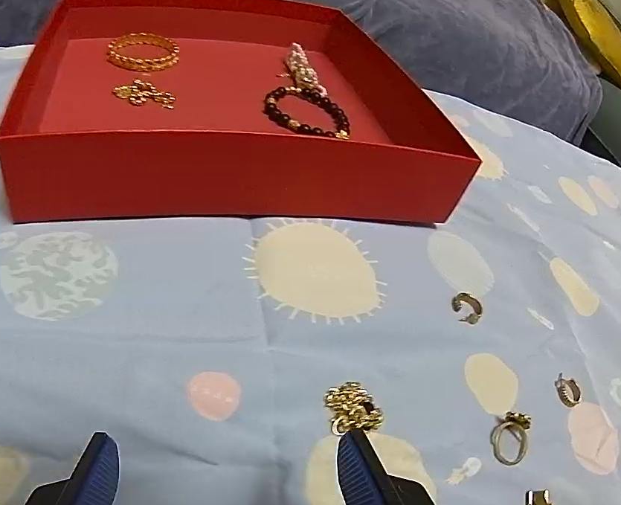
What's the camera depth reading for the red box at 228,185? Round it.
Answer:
Around 21 cm.
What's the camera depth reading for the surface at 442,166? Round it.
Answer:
Around 24 cm.
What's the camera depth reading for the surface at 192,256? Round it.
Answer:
Around 20 cm.
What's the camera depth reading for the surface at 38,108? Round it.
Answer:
Around 23 cm.
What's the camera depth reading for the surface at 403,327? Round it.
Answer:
Around 21 cm.
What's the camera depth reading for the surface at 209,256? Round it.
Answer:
Around 21 cm.
